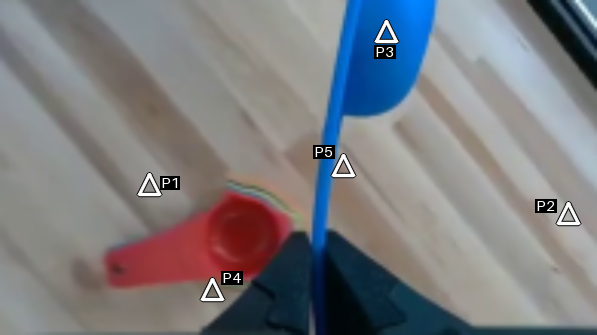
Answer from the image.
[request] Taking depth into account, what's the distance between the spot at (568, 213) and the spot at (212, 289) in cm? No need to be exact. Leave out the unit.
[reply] 35
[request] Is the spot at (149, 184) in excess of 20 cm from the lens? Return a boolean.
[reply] true
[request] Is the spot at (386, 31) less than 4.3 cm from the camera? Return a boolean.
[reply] false
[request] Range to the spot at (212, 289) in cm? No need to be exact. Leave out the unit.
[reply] 35
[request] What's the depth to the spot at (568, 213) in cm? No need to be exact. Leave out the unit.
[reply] 40
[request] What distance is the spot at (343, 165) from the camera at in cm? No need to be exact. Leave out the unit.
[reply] 37
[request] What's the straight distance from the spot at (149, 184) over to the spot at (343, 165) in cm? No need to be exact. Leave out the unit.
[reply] 17
